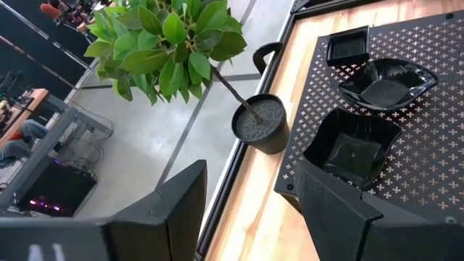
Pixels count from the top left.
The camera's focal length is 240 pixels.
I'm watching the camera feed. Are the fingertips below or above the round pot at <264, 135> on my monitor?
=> below
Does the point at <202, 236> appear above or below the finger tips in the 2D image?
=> below
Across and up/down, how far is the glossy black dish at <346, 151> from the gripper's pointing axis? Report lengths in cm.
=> right 14.2, down 7.6
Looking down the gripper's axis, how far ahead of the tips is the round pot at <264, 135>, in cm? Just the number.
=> 34.6
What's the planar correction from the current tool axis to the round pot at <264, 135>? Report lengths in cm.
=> right 5.2, down 11.1
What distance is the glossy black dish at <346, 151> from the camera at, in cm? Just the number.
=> 31.4
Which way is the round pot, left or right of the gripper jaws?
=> right
